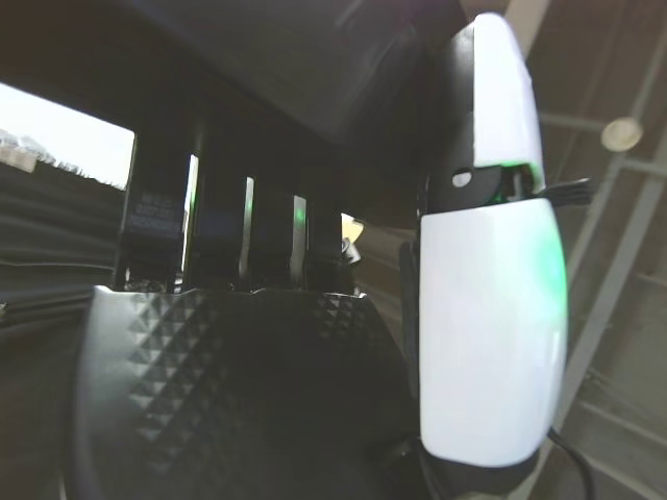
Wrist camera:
How much distance separates the camera from the spot at pixel (631, 184)? (in m)
approx. 1.95 m
What is the distance between the camera and the spot at pixel (574, 432)? (in m)
approx. 2.18 m
Find the distance between the spot at pixel (607, 197) and the camera. (in m)
approx. 1.93 m
